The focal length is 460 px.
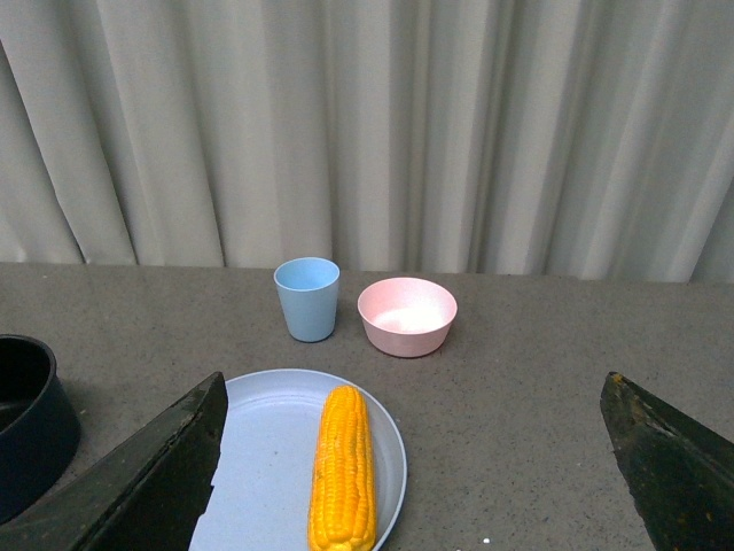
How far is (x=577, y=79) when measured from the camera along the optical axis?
22.87 inches

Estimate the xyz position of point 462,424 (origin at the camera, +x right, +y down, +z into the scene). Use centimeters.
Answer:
(9.2, 13.9, 44.3)

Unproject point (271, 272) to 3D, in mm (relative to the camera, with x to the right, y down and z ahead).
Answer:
(-148, -13, 700)

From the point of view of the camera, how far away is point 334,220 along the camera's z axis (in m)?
0.70

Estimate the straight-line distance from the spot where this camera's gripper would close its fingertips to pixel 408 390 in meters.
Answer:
0.40

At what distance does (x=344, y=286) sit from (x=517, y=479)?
1.182 feet

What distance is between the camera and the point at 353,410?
39.9cm

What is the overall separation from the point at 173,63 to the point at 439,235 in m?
0.43

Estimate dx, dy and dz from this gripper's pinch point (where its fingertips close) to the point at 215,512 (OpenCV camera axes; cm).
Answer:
(-13.0, 16.2, 26.1)

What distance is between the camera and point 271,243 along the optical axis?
0.70 m

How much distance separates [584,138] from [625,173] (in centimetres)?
7.4

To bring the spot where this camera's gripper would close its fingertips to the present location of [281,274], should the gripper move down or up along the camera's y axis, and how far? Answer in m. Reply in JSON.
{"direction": "up", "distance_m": 0.030}

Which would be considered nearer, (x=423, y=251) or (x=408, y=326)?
(x=408, y=326)

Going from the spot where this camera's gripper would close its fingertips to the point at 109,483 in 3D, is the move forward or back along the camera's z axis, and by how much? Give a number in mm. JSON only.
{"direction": "back", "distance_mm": 34}

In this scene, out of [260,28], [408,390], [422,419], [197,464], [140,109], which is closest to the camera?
[197,464]

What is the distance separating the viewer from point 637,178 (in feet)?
2.06

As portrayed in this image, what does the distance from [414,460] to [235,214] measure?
449mm

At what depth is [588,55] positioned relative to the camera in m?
0.58

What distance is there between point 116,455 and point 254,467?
14.01 inches

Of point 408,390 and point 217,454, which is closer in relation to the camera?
point 217,454

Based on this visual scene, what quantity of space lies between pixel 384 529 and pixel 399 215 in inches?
17.65

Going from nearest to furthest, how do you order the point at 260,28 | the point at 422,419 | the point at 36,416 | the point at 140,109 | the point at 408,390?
the point at 36,416 < the point at 422,419 < the point at 408,390 < the point at 260,28 < the point at 140,109

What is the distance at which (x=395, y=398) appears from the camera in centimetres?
47.2

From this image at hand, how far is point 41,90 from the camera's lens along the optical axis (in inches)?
22.07

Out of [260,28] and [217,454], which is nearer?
[217,454]

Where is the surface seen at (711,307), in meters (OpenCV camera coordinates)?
(0.473, 0.036, 0.622)

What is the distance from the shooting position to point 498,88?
604mm
